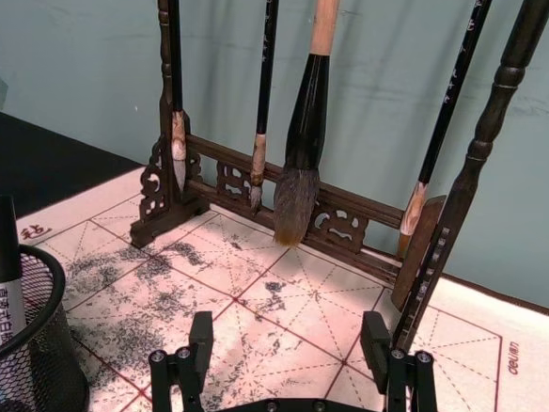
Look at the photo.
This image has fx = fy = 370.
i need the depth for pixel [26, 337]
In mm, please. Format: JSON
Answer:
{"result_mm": 161}
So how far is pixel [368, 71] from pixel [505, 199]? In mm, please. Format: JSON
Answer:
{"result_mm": 164}
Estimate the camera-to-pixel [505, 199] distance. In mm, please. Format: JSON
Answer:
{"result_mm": 314}
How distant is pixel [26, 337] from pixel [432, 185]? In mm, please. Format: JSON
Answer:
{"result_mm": 321}
